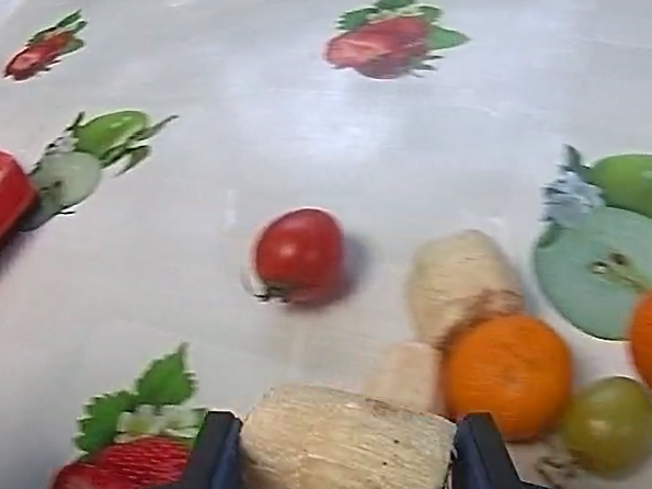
Q1. In a mirrored, selfie-style preview of this shot, which way from the beige chunk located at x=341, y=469 is the green fruit located at x=609, y=424: left or right?
A1. left

Q2. If a detector's box for the beige chunk landed squarely on the green fruit located at x=609, y=424, is the box displaced to the left or right of where it belongs?
A2. right

Q3. If you ran a tape measure from the lens to each object, which of the beige chunk or the tomato located at x=299, y=251 would give the larger reading?
A3. the tomato

